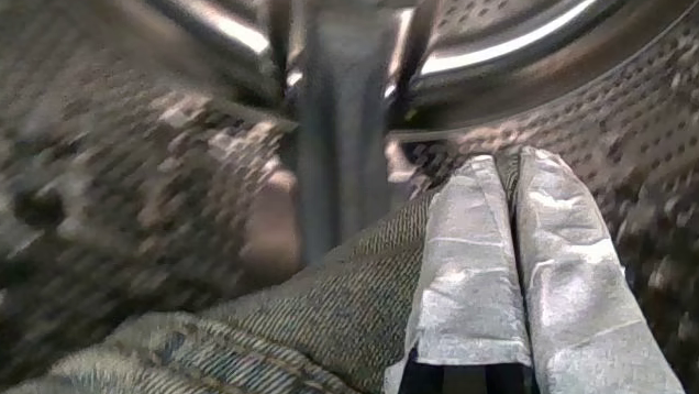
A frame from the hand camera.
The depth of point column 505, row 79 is 0.633 metres.
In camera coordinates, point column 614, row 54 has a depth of 0.562 metres.
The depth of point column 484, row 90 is 0.639 metres.
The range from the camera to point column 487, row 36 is 0.633 metres.
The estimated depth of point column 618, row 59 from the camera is 0.558 metres.
